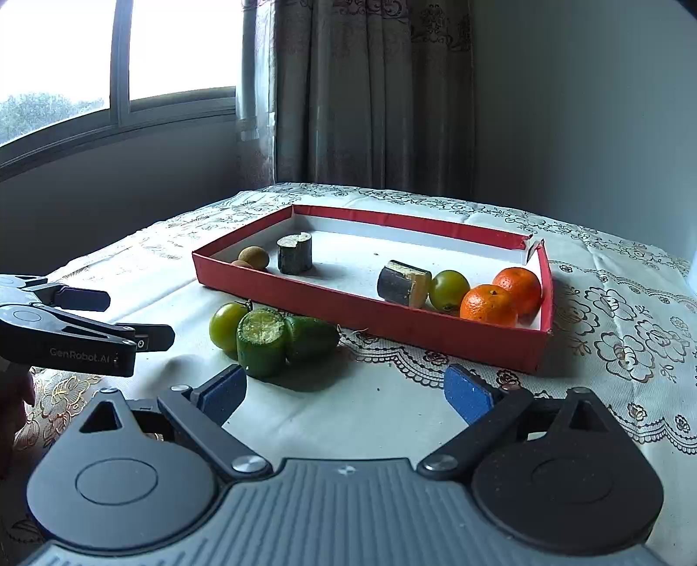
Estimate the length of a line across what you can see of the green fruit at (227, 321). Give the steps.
Physical size ≈ 3.3 cm
Edges: (219, 348), (233, 302)
Size in the image = √((233 − 219)² + (348 − 302)²) = 48 px
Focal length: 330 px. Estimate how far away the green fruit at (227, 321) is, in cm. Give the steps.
Distance from the camera = focal length × physical size / size in the image = 330 × 3.3 / 48 = 22.7 cm
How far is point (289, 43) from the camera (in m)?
0.655
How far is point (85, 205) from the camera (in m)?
0.685
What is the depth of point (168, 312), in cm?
26.7
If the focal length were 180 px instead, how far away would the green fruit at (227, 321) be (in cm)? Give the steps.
Distance from the camera = focal length × physical size / size in the image = 180 × 3.3 / 48 = 12.4 cm
